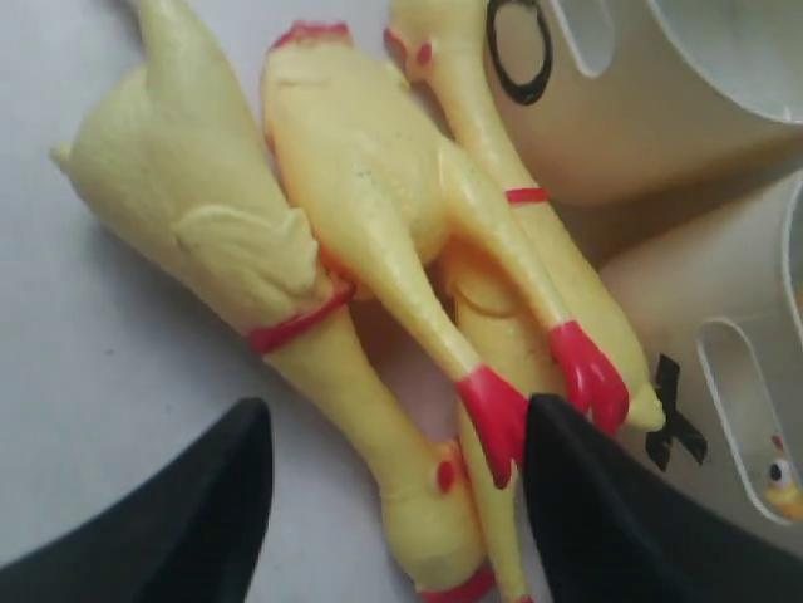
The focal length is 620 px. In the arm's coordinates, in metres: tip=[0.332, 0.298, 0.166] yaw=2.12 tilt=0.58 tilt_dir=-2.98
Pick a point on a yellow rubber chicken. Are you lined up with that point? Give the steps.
Yellow rubber chicken: at (166, 162)
Where the gripper would land: (295, 405)
Gap right in the picture ≈ -0.058 m
Gap up in the picture ≈ 0.086 m
Picture right, in the arm's axes = (cos(yaw), sin(yaw)) = (cos(2.12), sin(2.12)) = (-0.522, 0.853)
Picture up, in the arm's axes = (-sin(yaw), cos(yaw)) = (-0.853, -0.522)
Move = gap right × picture right + gap up × picture up = -0.058 × (-0.522, 0.853) + 0.086 × (-0.853, -0.522) = (-0.043, -0.094) m
New position = tip + move = (0.332, 0.298) + (-0.043, -0.094) = (0.289, 0.204) m
Distance to move = √((-0.043)² + (-0.094)²) = 0.103 m
Lined up (within 0.02 m)? 0.103 ≥ 0.02, so no
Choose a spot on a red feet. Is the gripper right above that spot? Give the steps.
Red feet: at (595, 386)
Where the gripper would land: (295, 405)
Gap right in the picture ≈ 0.095 m
Gap up in the picture ≈ 0.012 m
Picture right, in the arm's axes = (cos(yaw), sin(yaw)) = (cos(2.12), sin(2.12)) = (-0.522, 0.853)
Picture up, in the arm's axes = (-sin(yaw), cos(yaw)) = (-0.853, -0.522)
Move = gap right × picture right + gap up × picture up = 0.095 × (-0.522, 0.853) + 0.012 × (-0.853, -0.522) = (-0.060, 0.075) m
New position = tip + move = (0.332, 0.298) + (-0.060, 0.075) = (0.272, 0.373) m
Distance to move = √((-0.060)² + 0.075²) = 0.096 m
Lined up (within 0.02 m)? 0.096 ≥ 0.02, so no
